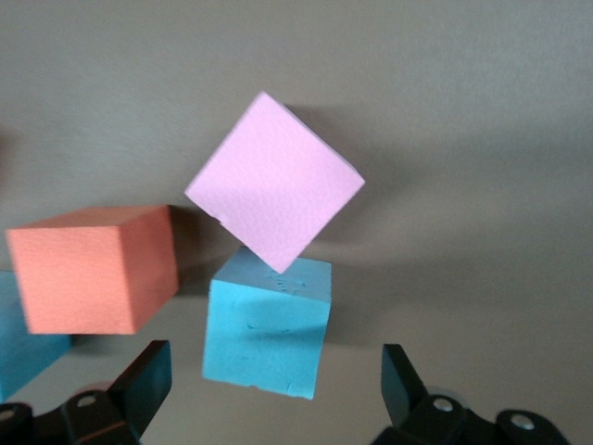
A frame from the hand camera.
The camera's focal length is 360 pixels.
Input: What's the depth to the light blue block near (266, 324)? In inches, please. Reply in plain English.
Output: The distance from the camera to the light blue block near (266, 324) is 7.3 in.
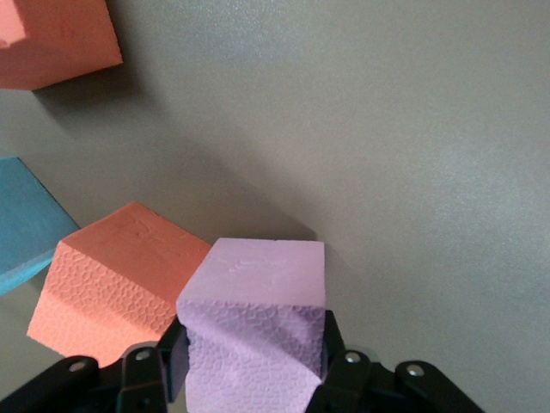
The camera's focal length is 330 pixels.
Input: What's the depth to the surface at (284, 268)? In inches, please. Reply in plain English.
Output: The distance from the camera to the surface at (284, 268) is 6.0 in.
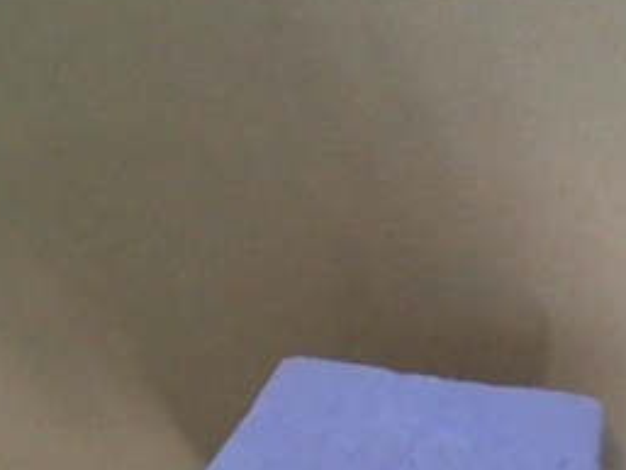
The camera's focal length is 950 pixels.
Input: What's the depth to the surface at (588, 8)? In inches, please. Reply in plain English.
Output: The distance from the camera to the surface at (588, 8) is 6.9 in.
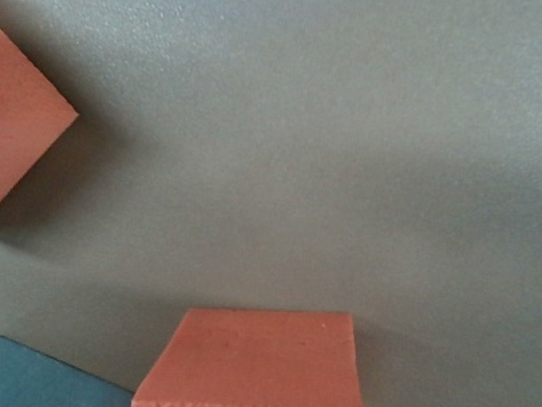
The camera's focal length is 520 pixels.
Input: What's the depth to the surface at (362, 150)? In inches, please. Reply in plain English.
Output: The distance from the camera to the surface at (362, 150) is 6.8 in.
